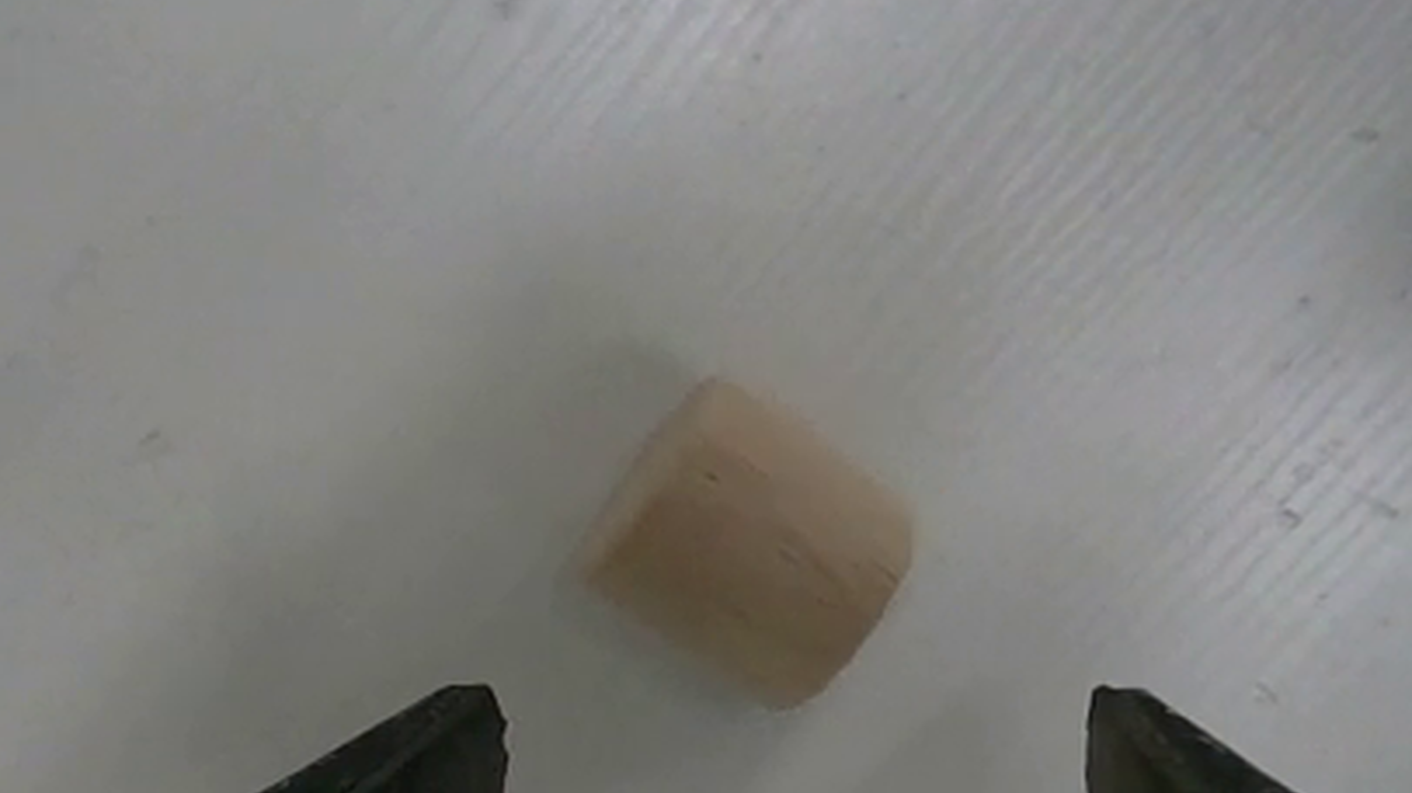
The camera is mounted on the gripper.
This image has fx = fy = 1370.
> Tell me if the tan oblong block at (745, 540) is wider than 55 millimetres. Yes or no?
no
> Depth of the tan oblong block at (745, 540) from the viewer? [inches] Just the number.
6.3
